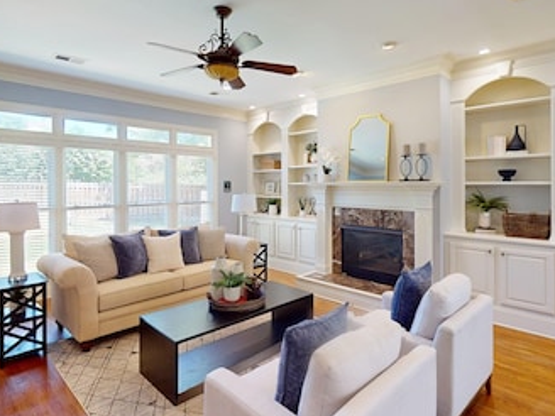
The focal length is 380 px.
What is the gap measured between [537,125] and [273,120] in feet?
12.3

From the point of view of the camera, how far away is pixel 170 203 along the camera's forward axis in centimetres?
594

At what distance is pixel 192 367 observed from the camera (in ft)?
9.61

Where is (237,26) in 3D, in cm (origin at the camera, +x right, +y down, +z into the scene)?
(-34, -156, 313)

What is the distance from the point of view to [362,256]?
16.7 feet

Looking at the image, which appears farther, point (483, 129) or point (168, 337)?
point (483, 129)

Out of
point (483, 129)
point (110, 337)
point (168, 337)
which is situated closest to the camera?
point (168, 337)

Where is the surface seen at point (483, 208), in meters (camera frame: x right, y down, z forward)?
(2.32, -0.01, 4.32)

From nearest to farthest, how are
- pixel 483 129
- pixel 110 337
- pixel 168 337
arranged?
1. pixel 168 337
2. pixel 110 337
3. pixel 483 129

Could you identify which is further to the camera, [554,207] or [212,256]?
[212,256]

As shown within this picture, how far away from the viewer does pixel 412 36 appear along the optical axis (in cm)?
342

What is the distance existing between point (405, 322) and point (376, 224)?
2.51 meters

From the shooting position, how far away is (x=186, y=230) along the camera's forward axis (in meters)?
4.58

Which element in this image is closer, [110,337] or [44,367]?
[44,367]

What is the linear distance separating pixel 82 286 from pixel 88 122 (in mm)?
2638

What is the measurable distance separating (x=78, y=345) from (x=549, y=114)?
513cm

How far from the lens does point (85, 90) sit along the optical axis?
4.87 meters

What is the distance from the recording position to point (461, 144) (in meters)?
4.23

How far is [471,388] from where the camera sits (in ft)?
7.72

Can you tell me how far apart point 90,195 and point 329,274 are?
3.39m

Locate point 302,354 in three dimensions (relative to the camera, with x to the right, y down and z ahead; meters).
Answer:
(0.10, 0.60, 1.63)

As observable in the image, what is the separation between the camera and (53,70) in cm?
440

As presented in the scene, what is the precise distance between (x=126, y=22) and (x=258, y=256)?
302 centimetres
